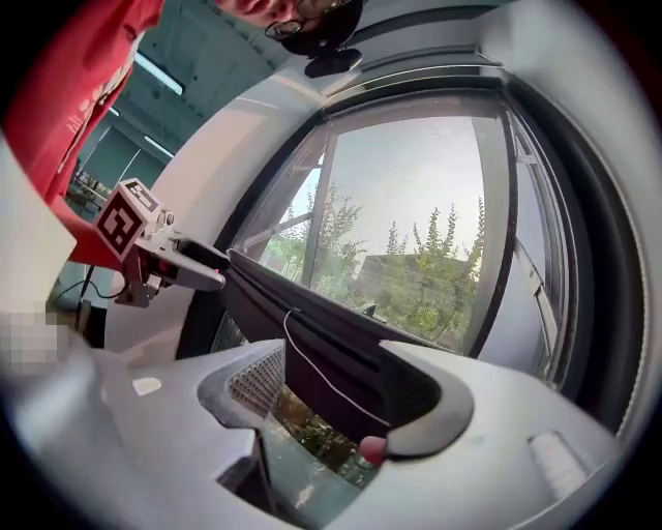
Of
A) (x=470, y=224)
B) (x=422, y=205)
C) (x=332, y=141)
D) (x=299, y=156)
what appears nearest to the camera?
(x=470, y=224)

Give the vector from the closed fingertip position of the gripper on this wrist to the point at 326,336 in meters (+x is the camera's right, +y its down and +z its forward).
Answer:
(0.004, 0.025, 0.062)

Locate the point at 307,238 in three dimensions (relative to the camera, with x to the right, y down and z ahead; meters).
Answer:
(-0.094, -0.124, 0.671)

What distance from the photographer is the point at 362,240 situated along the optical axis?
1.827 ft

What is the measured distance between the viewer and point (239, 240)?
42.9cm

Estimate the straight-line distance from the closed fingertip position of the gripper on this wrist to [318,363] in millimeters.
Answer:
80

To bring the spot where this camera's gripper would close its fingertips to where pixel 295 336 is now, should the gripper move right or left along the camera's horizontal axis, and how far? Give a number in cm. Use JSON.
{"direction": "left", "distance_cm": 3.7}

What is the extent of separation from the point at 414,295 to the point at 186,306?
70.9 cm

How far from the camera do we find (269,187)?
457mm

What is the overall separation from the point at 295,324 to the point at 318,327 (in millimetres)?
36

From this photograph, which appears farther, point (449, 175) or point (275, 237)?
point (275, 237)

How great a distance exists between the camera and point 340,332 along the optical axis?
16.2 cm

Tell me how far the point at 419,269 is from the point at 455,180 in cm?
29.5

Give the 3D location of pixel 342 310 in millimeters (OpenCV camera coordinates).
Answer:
(15, 47, 170)

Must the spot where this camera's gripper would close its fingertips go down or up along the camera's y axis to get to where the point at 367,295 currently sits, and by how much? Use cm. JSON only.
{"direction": "down", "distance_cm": 4.8}

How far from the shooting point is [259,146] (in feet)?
1.372

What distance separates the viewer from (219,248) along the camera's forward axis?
41.5 cm

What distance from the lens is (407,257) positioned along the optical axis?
0.464 meters

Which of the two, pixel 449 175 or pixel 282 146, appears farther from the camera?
pixel 282 146

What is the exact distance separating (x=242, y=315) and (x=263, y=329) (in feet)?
0.270

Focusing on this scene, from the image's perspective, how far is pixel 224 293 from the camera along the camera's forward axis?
1.178ft

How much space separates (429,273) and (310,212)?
507 mm

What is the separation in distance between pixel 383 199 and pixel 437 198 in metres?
0.175

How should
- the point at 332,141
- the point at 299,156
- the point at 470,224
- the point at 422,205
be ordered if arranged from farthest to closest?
the point at 332,141
the point at 299,156
the point at 422,205
the point at 470,224

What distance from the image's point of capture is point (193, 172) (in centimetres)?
30.4

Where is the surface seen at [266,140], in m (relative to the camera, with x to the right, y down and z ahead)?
(-0.213, -0.430, 0.428)

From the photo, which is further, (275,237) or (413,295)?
(275,237)
